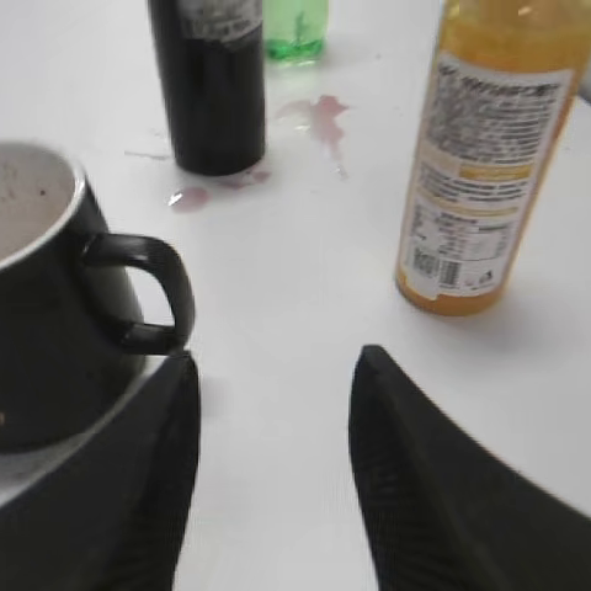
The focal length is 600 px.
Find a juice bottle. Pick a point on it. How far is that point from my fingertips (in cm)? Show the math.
Where the fingertips would meet: at (278, 399), depth ≈ 12.1 cm
Juice bottle: at (494, 148), depth ≈ 21.0 cm
Ahead = object depth - fingertip depth = 21.0 - 12.1 = 8.9 cm
Right of the fingertips ≈ 7.4 cm
Down from the fingertips ≈ -6.8 cm
Distance = √(ahead² + right² + down²) = √(8.9² + 7.4² + (-6.8)²) = 13.4 cm
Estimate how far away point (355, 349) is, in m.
0.26
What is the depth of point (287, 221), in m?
0.33
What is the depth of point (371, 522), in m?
0.11
